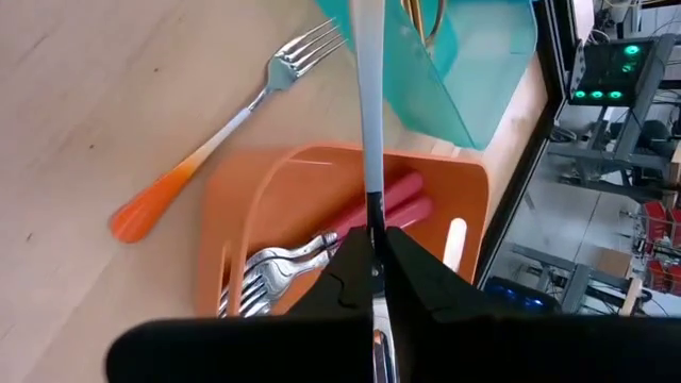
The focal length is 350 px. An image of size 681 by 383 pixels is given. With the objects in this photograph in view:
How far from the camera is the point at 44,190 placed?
0.150 meters

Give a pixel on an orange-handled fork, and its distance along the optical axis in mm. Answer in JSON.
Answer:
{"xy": [280, 75], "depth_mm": 212}

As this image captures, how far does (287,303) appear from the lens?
0.253 m

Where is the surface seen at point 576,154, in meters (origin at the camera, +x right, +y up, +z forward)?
(2.006, 0.319, 2.898)

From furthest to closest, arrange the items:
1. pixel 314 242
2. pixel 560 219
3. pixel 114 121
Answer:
pixel 560 219, pixel 314 242, pixel 114 121

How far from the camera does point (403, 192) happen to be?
0.277 m

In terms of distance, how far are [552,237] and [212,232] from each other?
163.81 inches

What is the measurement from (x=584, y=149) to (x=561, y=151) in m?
0.173

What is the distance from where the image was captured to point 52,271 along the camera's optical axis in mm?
159

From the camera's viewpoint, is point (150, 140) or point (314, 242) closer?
point (150, 140)

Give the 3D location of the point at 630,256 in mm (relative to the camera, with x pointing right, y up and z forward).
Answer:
(2780, -616, 3260)

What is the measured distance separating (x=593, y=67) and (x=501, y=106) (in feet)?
11.276

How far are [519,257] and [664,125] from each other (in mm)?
1519

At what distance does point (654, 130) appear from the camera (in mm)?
2706

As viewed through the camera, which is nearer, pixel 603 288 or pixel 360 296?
pixel 360 296

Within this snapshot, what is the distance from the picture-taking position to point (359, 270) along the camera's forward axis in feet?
0.245

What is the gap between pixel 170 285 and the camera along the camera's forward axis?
0.198 meters

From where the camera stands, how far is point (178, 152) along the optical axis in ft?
0.605
